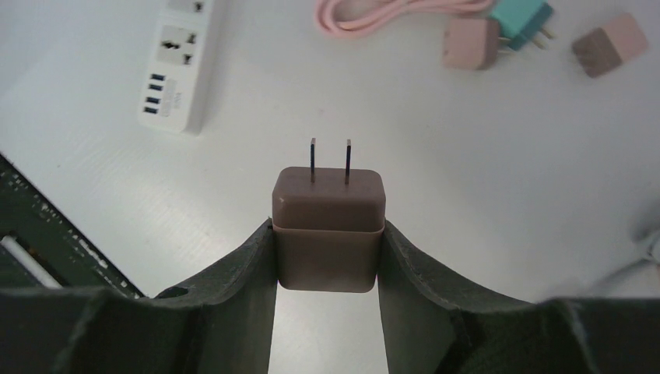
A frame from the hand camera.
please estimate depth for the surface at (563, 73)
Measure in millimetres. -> Roughly 332 millimeters.
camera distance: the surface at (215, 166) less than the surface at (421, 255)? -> No.
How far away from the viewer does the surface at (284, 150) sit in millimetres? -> Roughly 335 millimeters.
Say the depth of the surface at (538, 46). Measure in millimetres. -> Roughly 324 millimeters.
